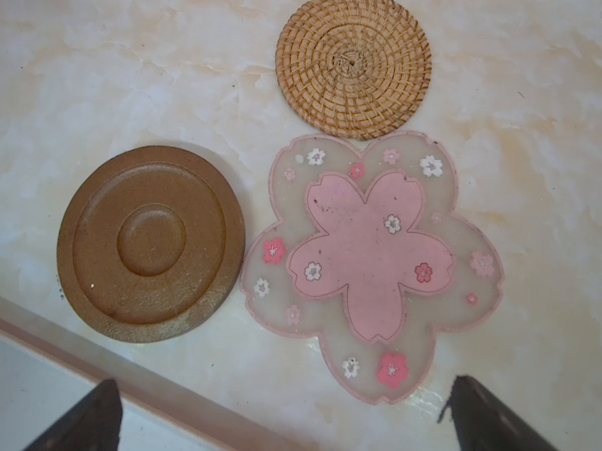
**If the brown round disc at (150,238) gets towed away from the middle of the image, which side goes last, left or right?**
right

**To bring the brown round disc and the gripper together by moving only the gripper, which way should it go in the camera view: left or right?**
left

